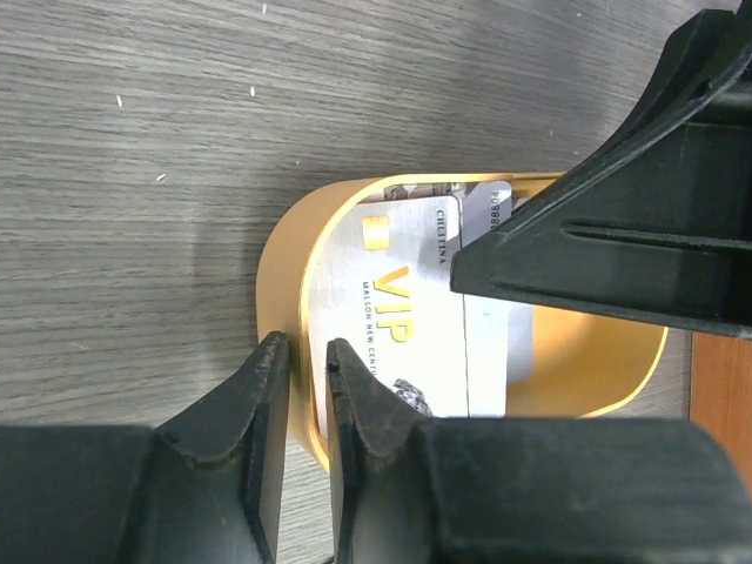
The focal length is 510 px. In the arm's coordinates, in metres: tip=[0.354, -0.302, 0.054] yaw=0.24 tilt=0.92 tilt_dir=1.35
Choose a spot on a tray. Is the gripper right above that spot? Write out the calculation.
Tray: pixel (282, 266)
Spot straight below the gripper: (305, 346)
Error right in the image ≈ -0.002 m
Error up in the image ≈ 0.023 m
Image right, in the arm's axes = (cos(yaw), sin(yaw)) = (cos(0.24), sin(0.24)) = (0.971, 0.238)
Image up, in the arm's axes = (-sin(yaw), cos(yaw)) = (-0.238, 0.971)
Move = error right * image right + error up * image up = -0.002 * (0.971, 0.238) + 0.023 * (-0.238, 0.971) = (-0.007, 0.022) m
Goal = tip + move = (0.354, -0.302) + (-0.007, 0.022) = (0.347, -0.280) m
Length of the move = sqrt((-0.007)^2 + 0.022^2) = 0.023 m
Lined up (within 0.02 m)? 0.023 >= 0.02, so no
